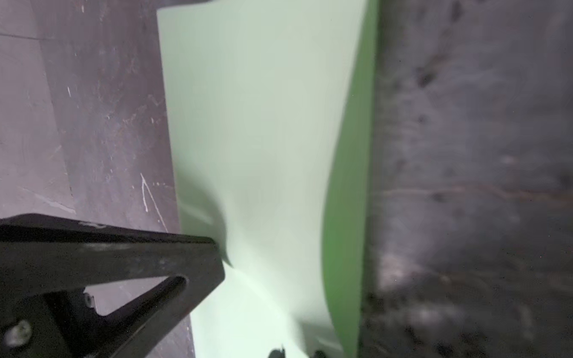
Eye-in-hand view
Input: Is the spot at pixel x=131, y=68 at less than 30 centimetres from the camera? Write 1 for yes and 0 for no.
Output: 1
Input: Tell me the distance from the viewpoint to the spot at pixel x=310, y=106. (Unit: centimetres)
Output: around 7.5 centimetres
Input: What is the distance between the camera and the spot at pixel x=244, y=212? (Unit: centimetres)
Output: around 10.6 centimetres
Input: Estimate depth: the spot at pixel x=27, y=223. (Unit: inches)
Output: around 4.5 inches
